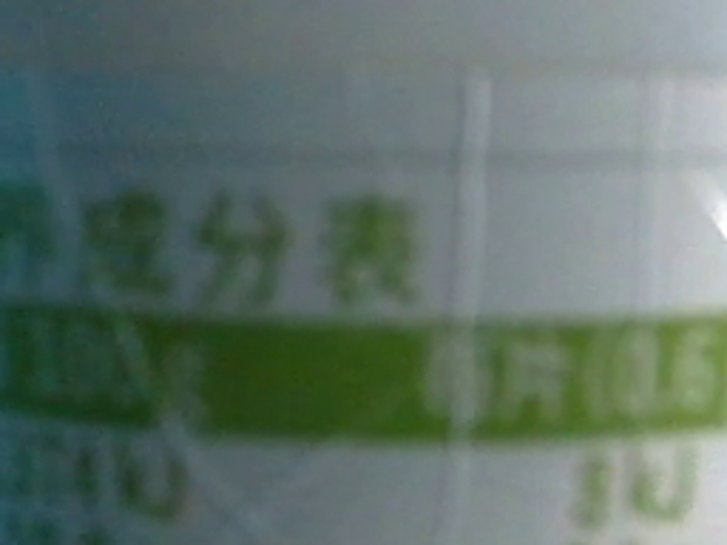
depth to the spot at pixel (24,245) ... 1.7 inches.
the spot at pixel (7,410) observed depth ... 1.8 inches.
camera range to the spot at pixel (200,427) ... 1.7 inches.
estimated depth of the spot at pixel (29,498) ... 1.8 inches.
